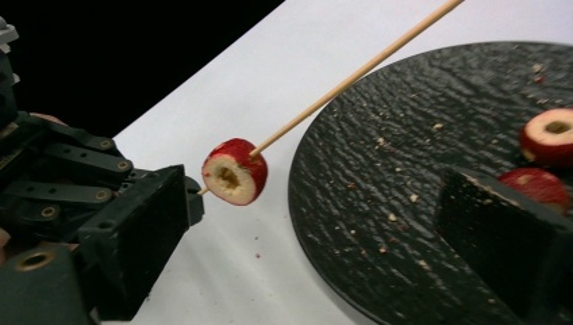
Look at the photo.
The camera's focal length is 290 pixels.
- Distance of point 268,57 relative to point 247,224? Answer in centimetres.
- It's about 25.2 cm.
- Point 247,224 — depth? Answer in centimetres.
- Maybe 23.3 cm.
- Estimate the distance between the camera and point 268,57. Answer in centimetres.
- Roughly 39.8 cm from the viewpoint.
